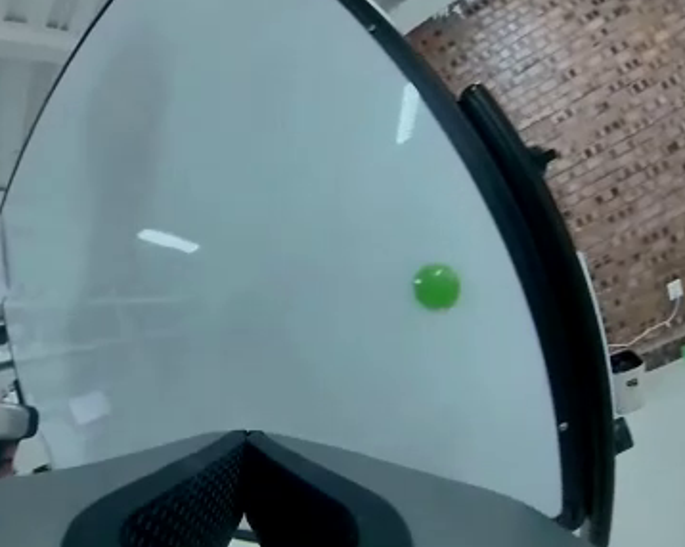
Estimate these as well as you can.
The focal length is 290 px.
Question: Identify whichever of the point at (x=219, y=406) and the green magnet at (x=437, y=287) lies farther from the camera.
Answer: the point at (x=219, y=406)

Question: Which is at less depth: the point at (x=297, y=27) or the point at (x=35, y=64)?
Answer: the point at (x=297, y=27)

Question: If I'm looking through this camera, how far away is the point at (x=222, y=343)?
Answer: 0.260 m

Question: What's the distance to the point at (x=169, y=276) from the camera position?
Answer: 0.279 m

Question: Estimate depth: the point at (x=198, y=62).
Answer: 0.253 m

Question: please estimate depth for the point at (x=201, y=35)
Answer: 0.250 m

